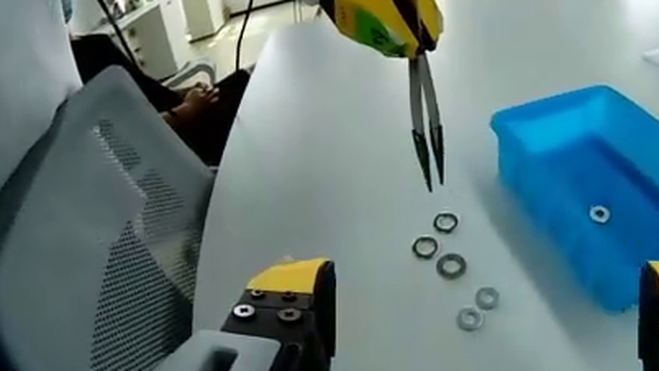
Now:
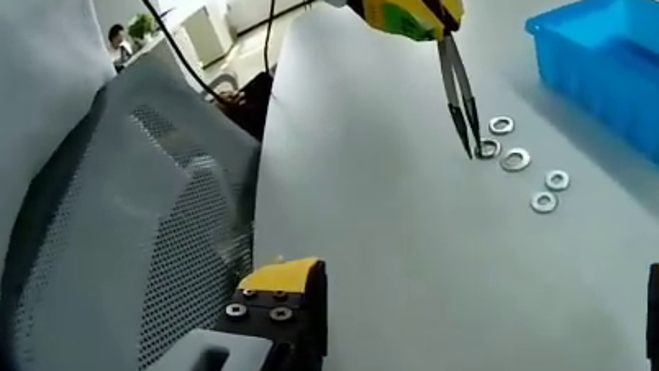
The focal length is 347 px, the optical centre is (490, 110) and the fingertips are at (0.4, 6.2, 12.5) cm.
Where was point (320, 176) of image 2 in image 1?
[267, 227]
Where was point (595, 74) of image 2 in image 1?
[551, 190]
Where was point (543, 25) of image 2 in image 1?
[508, 123]
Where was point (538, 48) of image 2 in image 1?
[500, 144]
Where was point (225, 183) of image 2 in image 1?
[178, 215]
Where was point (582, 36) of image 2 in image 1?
[550, 137]
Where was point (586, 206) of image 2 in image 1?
[511, 330]
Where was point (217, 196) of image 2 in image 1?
[168, 228]
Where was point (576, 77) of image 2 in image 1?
[531, 188]
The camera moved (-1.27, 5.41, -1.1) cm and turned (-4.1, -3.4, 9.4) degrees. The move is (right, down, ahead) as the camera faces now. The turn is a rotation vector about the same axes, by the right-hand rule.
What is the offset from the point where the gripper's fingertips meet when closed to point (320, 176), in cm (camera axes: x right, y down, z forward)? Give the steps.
Match in image 1: (267, 227)
Lens distortion: too large to triangulate
Estimated depth ≈ 24.2 cm
Right of the camera ≈ -13.2 cm
Down from the camera ≈ 5.1 cm
From the fingertips = (right, down, depth) - fingertips = (-13.2, 5.1, 24.2) - (0.4, 6.2, 12.5) = (-13.6, -1.1, 11.7) cm
Would closing now pinch that exact spot? no
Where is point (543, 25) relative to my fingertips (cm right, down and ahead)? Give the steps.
Match in image 1: (508, 123)
Lens distortion: small
Corrected for the turn = (508, 123) rotated by (4.1, 3.4, -9.4) degrees = (529, 93)
Parallax in y = 93 - 25 = 68 px
Pixels from centre = 93 - 110 = -17 px
Depth = (focal length * move down - pixels from centre * move ahead) / parallax = (347 * 5.41 - (-17) * (-1.1)) / 68 = (1877.27 - 18.7) / 68 = 1858.57 / 68 = 27.3 cm
Right of the camera ≈ 4.3 cm
Down from the camera ≈ -6.9 cm
From the fingertips = (right, down, depth) - fingertips = (4.3, -6.9, 27.3) - (0.4, 6.2, 12.5) = (3.9, -13.1, 14.8) cm
Would closing now pinch that exact spot? no
